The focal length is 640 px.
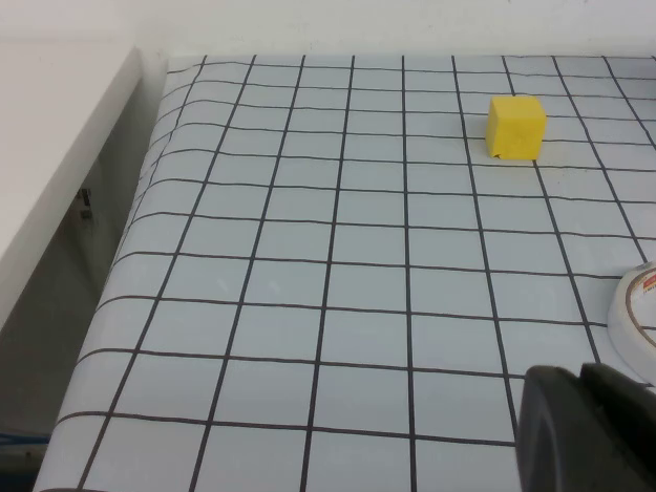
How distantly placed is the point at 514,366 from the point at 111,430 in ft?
0.650

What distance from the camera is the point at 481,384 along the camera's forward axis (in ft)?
1.040

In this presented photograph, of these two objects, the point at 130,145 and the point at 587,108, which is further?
the point at 130,145

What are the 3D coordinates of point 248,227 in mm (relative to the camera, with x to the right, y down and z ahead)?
(-52, -12, 415)

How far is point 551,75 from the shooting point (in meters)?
0.602

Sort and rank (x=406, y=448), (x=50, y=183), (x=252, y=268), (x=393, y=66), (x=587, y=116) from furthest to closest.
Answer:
(x=393, y=66)
(x=587, y=116)
(x=50, y=183)
(x=252, y=268)
(x=406, y=448)

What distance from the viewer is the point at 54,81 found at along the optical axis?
0.563 m

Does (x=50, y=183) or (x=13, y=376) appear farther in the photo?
(x=13, y=376)

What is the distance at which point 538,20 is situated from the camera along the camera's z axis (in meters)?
0.619

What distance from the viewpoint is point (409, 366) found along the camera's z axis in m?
0.325

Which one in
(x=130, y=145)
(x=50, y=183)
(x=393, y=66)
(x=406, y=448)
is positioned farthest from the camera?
(x=130, y=145)

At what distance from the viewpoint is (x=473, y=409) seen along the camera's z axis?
1.002 feet

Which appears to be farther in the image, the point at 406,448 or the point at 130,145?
the point at 130,145

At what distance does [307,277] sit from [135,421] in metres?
0.127

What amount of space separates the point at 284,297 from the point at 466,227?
134 mm

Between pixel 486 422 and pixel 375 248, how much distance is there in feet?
0.449

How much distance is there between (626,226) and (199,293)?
27.6cm

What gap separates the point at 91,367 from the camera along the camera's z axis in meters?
0.324

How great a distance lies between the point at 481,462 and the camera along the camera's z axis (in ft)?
0.931

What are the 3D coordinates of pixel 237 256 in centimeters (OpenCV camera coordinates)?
(-5.6, 0.6, 39.3)

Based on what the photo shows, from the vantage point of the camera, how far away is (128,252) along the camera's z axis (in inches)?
15.63

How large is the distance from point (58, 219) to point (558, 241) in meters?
0.336

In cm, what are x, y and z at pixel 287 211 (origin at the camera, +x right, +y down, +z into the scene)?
(-2.8, -2.3, 42.9)
